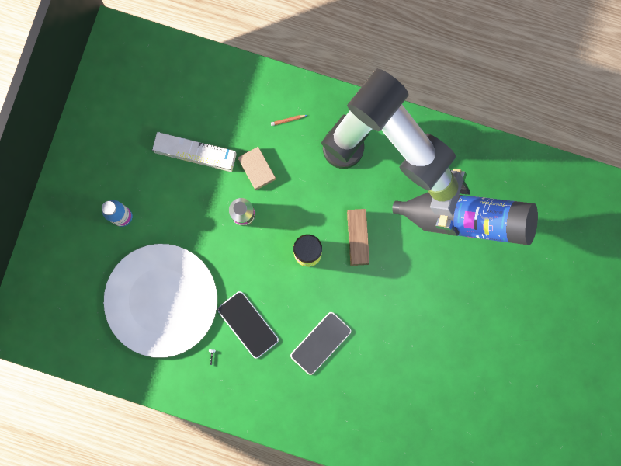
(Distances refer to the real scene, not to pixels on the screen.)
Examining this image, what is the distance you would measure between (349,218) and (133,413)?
3.557 ft

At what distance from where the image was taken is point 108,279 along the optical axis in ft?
7.632

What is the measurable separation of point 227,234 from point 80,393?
936 millimetres

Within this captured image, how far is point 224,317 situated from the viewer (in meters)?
2.325

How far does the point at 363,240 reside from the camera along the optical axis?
7.553 feet

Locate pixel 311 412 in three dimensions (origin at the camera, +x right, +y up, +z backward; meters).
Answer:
(0.003, -0.421, -2.308)

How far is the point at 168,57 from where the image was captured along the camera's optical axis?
2.401 metres

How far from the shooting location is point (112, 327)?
91.13 inches

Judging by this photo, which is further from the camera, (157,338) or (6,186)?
(157,338)

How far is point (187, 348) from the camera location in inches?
90.88

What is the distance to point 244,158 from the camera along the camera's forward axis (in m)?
2.347

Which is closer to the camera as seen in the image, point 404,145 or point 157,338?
point 404,145

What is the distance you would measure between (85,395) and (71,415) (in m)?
0.072

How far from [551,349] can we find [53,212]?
1.232 m

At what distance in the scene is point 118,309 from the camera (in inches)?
91.51

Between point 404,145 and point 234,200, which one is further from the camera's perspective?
point 234,200

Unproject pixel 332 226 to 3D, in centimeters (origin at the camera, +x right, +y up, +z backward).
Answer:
(5.3, 1.6, -235.5)

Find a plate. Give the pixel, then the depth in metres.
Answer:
[160,300], 2.333 metres
